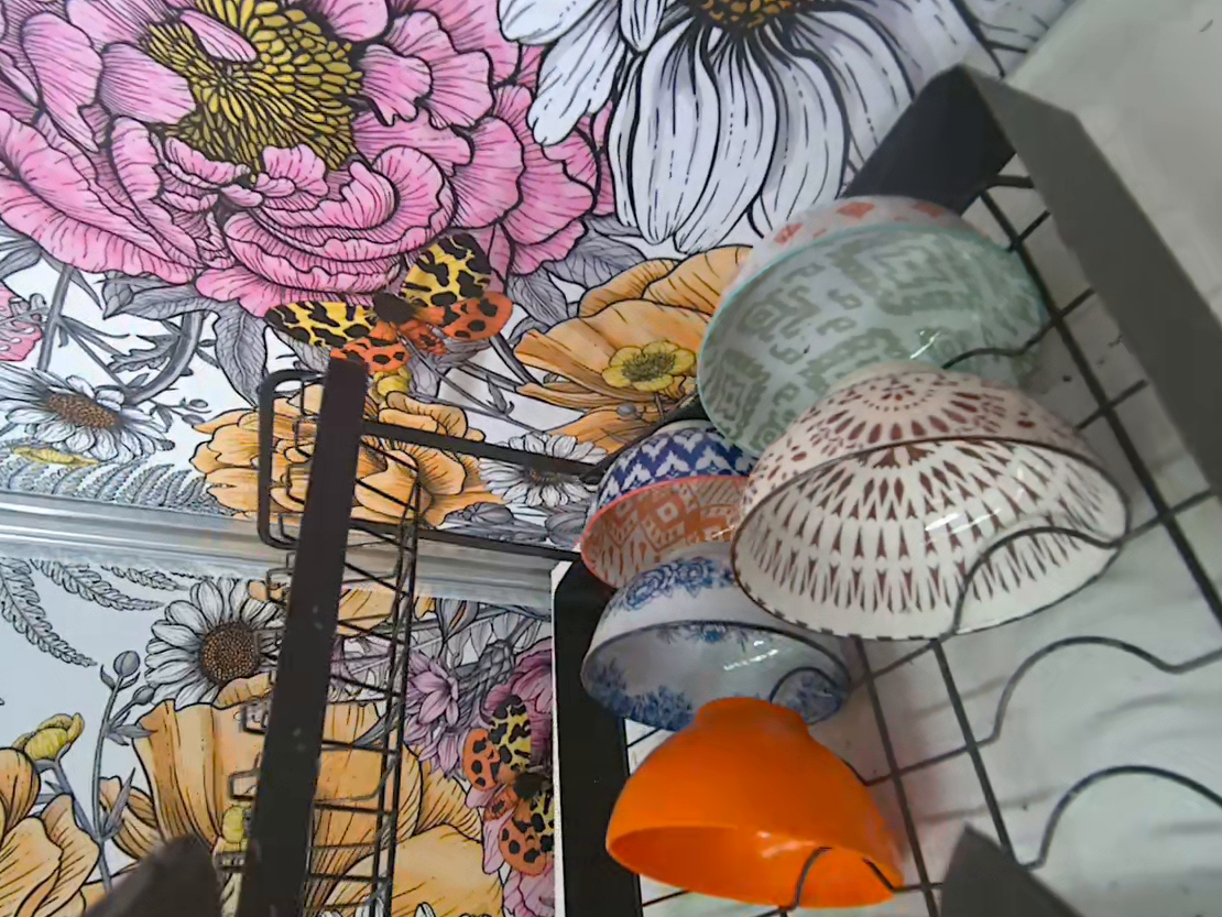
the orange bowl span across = 0.097 metres.
